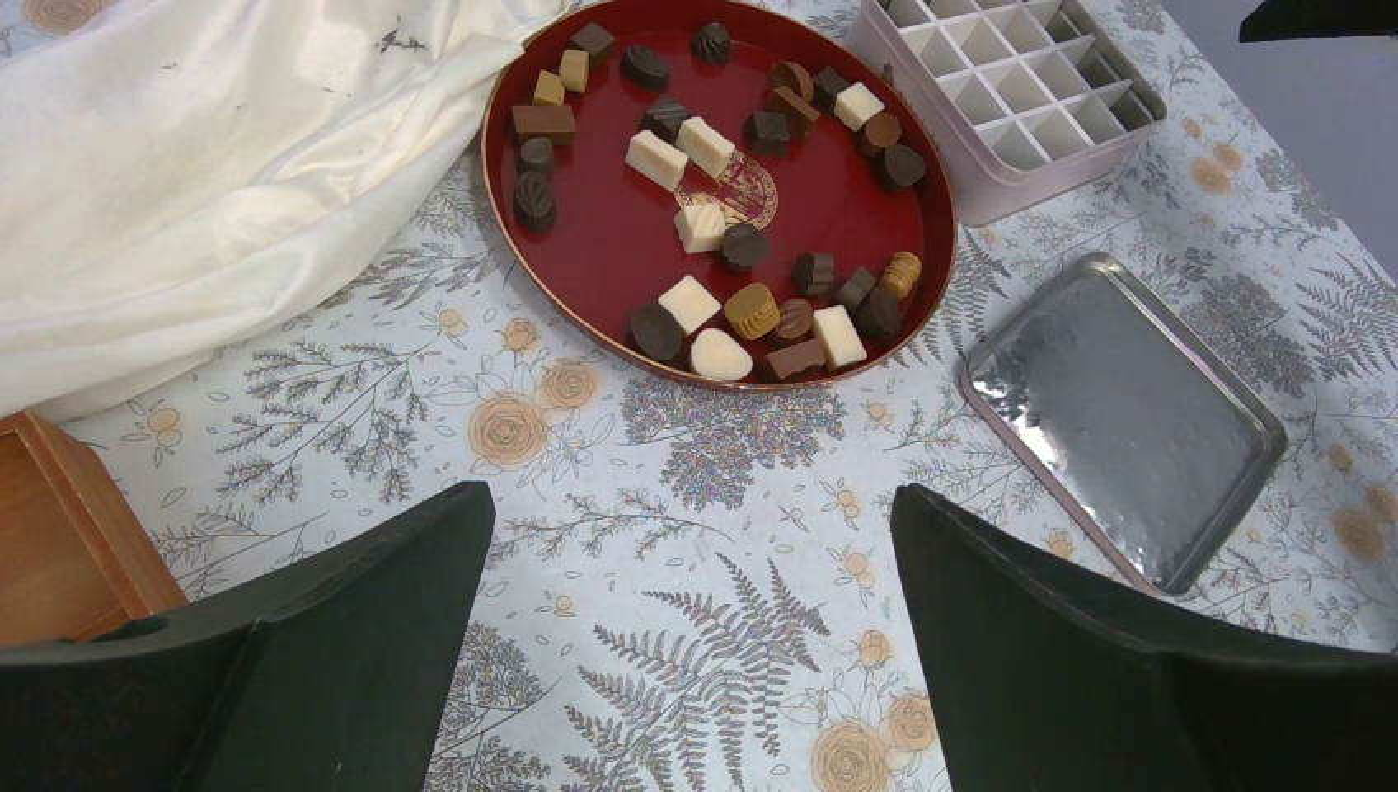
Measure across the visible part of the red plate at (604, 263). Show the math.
Actual span ≈ 29.7 cm
Edge pixels: (490, 194), (948, 194)
Apparent span = 948 - 490 = 458 px
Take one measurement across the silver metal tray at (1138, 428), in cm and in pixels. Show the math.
Actual span ≈ 18.8 cm
Edge pixels: (1024, 310), (1232, 528)
Apparent span = √((1232 - 1024)² + (528 - 310)²) = 301 px
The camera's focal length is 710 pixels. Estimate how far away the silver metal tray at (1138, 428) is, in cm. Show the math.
Distance from the camera = focal length · actual span / apparent span = 710 · 18.8 / 301 = 44.3 cm
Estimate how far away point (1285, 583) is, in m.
0.444
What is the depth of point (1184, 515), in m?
0.443
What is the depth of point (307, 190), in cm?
34.9
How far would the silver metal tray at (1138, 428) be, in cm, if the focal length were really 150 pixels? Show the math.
Distance from the camera = focal length · actual span / apparent span = 150 · 18.8 / 301 = 9.4 cm
